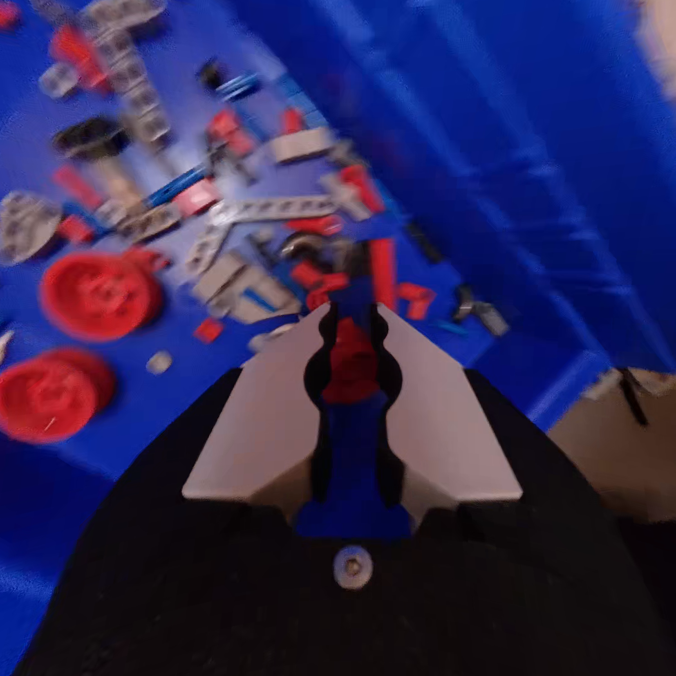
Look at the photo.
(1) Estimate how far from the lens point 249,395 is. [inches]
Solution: approximately 3.5 inches
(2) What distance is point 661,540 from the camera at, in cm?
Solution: approximately 22.2 centimetres
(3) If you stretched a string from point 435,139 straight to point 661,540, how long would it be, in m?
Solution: approximately 0.313 metres
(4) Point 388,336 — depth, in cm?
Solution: approximately 11.1 centimetres
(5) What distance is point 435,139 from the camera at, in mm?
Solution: approximately 102 millimetres
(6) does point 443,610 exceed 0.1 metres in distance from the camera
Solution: no
